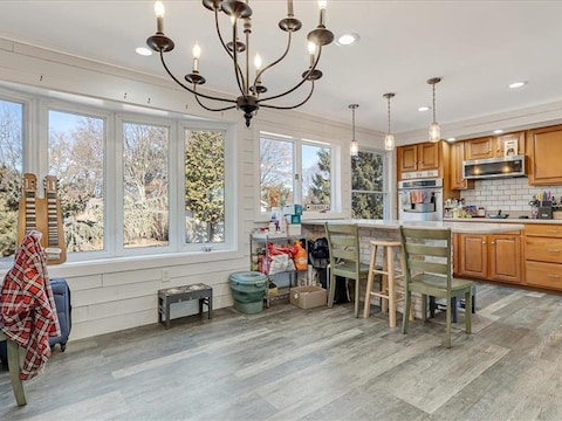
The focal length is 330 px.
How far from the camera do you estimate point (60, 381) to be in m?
2.23

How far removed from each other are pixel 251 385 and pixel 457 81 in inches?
137

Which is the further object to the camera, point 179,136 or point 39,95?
point 179,136

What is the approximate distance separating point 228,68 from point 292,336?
8.32ft

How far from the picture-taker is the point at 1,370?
95.5 inches

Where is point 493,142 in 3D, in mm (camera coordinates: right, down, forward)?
(3157, -1014, 4818)

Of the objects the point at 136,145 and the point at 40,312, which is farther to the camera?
the point at 136,145

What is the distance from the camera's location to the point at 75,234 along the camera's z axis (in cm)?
315

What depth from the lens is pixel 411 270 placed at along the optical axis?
9.96ft

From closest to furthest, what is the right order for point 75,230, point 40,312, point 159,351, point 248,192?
point 40,312 → point 159,351 → point 75,230 → point 248,192

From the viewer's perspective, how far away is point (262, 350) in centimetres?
263

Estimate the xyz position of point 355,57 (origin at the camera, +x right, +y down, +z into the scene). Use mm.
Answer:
(669, -1364, 2952)

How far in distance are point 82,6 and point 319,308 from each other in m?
3.33

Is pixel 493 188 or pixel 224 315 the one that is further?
pixel 493 188

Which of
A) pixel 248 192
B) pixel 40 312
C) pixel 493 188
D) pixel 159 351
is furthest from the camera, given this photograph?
pixel 493 188

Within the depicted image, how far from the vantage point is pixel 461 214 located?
5238mm

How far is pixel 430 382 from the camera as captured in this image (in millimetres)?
2088

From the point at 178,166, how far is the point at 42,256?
6.12ft

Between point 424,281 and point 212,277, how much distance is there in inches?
85.6

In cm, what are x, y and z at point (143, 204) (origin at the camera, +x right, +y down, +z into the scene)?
(-142, -7, 351)

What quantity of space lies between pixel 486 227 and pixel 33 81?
3938 mm

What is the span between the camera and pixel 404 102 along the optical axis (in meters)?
4.14

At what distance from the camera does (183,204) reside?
12.1 ft
